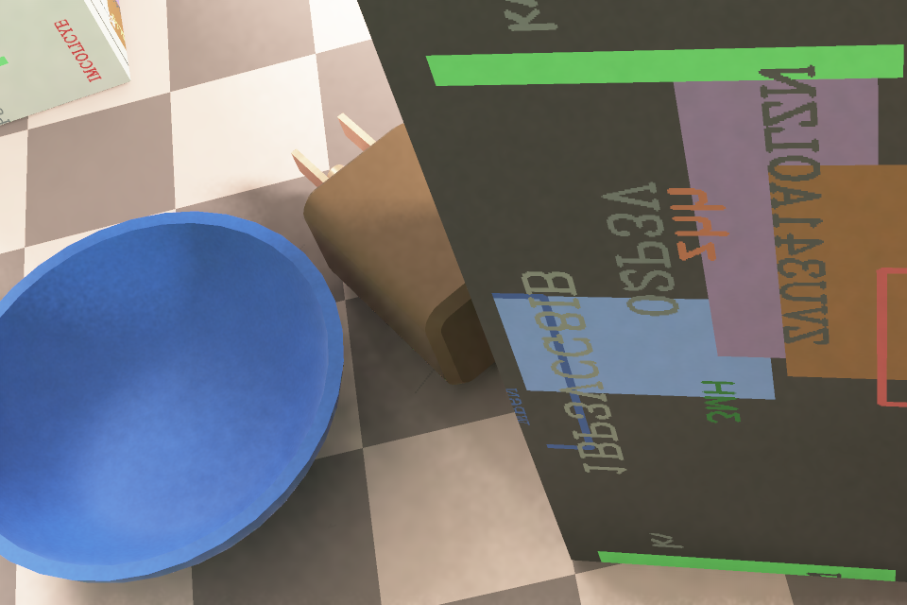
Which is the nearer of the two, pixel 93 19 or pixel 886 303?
pixel 886 303

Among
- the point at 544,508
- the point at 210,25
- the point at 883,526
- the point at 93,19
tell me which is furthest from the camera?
the point at 210,25

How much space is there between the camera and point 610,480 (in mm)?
262

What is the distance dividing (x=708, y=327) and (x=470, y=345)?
97mm

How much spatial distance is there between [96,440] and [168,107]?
93mm

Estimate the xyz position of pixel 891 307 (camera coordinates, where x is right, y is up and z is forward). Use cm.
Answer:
(5.7, -0.1, 20.6)

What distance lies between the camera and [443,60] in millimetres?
179

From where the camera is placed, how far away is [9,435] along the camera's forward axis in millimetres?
322

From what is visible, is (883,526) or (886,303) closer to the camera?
(886,303)

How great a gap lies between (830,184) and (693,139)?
1.8 centimetres

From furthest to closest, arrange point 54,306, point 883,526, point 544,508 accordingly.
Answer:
point 54,306 > point 544,508 > point 883,526

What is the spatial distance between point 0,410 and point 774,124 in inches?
7.77

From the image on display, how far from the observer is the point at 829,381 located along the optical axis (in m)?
0.224

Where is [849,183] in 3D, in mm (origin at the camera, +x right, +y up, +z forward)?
(46, 14, 186)

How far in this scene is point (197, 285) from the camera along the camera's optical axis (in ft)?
1.098

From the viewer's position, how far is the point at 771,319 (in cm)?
21.3

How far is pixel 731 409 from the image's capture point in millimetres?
235

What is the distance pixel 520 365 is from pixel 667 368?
0.072 feet

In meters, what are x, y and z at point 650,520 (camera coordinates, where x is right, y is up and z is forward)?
(0.034, -0.037, 0.272)

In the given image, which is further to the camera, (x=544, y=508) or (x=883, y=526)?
(x=544, y=508)

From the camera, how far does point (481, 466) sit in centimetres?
30.8

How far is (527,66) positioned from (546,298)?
48 millimetres

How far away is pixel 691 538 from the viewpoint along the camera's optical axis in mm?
276
